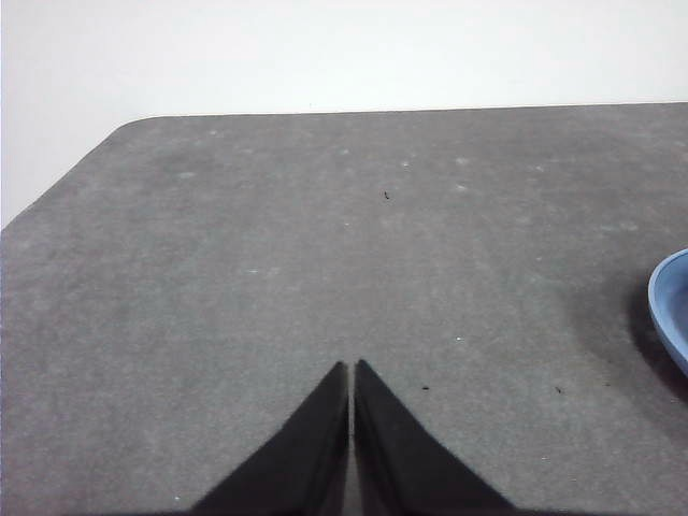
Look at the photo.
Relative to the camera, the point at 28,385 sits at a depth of 276 millimeters.
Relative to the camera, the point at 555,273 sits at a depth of 362 millimeters.
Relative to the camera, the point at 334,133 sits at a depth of 627 millimeters.
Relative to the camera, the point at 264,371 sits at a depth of 283 millimeters.
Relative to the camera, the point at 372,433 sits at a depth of 87 millimeters.
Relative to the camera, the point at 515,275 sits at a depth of 360 millimeters.
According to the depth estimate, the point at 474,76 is 680 millimeters from the camera.
